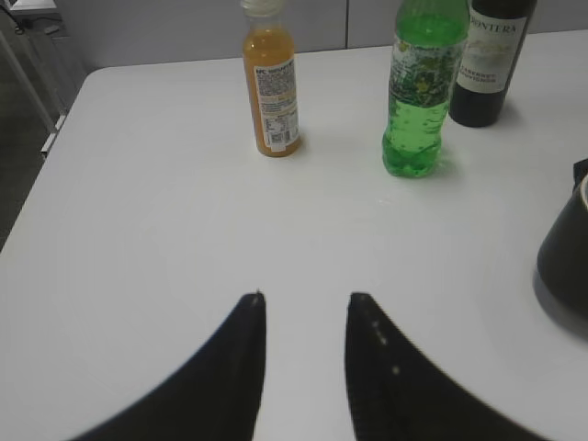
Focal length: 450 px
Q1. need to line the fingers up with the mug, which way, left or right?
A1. Right, that's it.

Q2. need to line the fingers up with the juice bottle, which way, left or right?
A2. Left, that's it.

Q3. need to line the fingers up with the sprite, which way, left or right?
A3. Right, that's it.

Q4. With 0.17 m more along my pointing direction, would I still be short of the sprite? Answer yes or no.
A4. Yes

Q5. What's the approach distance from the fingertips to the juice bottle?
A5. Around 0.360 m to go.

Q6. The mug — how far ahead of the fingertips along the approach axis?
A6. About 0.197 m, forward only.

